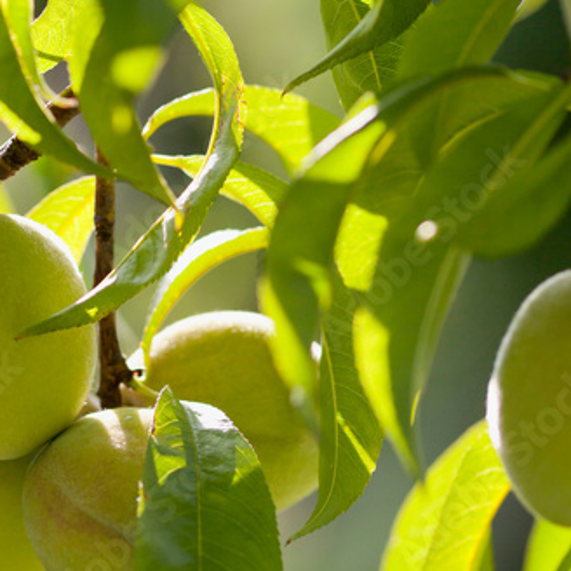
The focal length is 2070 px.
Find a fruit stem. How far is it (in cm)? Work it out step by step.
Position in the image: (100, 274)
Edges: (100, 152), (114, 409)
Span in pixels = √((114 - 100)² + (409 - 152)²) = 257 px
True span ≈ 6.1 cm
Depth = focal length × true span / span in pixels = 2070 × 6.1 / 257 = 49.1 cm
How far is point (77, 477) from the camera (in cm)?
47.7
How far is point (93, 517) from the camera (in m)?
0.470
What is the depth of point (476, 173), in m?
0.381
